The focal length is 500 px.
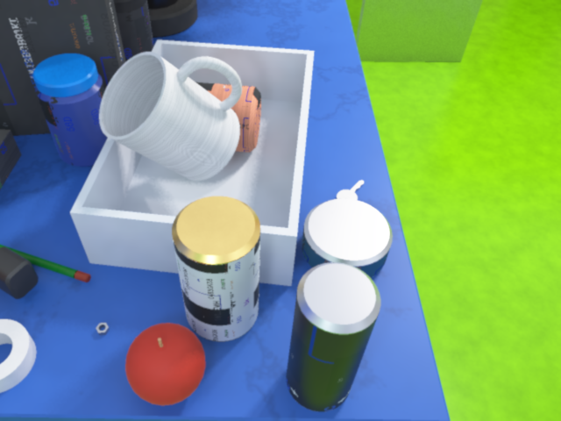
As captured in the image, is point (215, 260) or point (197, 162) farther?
point (197, 162)

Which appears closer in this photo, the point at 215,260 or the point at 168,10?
the point at 215,260

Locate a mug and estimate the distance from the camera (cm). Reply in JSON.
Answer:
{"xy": [178, 117], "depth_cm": 43.3}

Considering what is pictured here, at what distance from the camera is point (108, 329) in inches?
17.09

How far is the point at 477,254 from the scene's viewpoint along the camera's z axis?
1601 millimetres

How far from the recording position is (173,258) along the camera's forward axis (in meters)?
0.464

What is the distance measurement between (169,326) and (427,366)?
22.0 cm

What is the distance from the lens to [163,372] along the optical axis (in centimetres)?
36.0

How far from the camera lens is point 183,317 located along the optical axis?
17.72 inches

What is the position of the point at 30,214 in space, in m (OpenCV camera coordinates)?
(-0.270, 0.004, 0.523)

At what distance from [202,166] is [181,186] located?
0.082 meters

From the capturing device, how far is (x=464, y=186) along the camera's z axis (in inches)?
71.09

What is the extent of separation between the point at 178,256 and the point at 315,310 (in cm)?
11.5

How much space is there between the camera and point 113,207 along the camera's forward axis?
0.512 meters

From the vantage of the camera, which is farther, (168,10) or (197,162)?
(168,10)

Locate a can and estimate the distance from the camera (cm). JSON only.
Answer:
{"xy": [330, 333], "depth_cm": 30.5}

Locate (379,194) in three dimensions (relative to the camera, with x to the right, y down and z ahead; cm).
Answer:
(11.0, -1.8, 56.8)

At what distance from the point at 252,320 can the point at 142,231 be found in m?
0.125

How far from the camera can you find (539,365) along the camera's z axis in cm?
136.1
